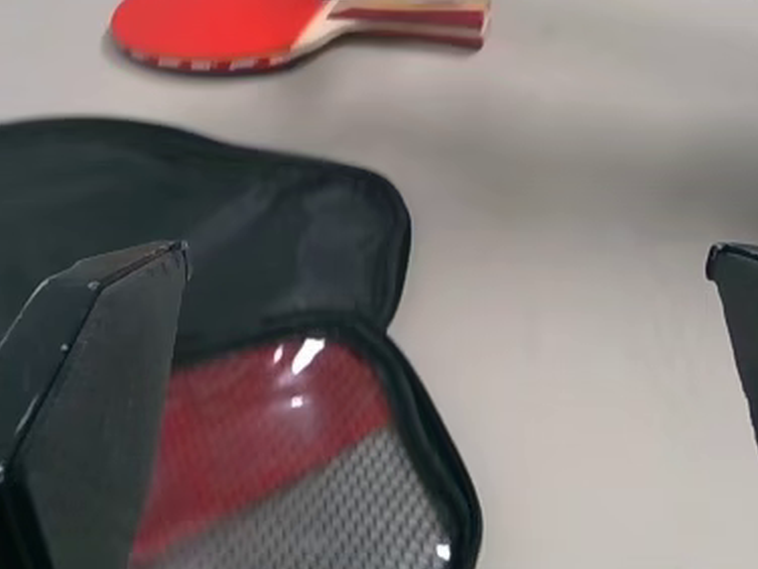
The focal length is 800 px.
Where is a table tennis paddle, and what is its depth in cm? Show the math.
Pixel: (246, 15)
Endpoints: (111, 24), (487, 2)
Span in pixels = √((487 - 111)² + (24 - 2)²) = 377 px
Physical span ≈ 24.2 cm
Depth = focal length × physical span / span in pixels = 800 × 24.2 / 377 = 51.4 cm
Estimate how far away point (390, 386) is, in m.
0.27
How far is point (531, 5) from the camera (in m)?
0.51
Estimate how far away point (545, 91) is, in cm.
42.9
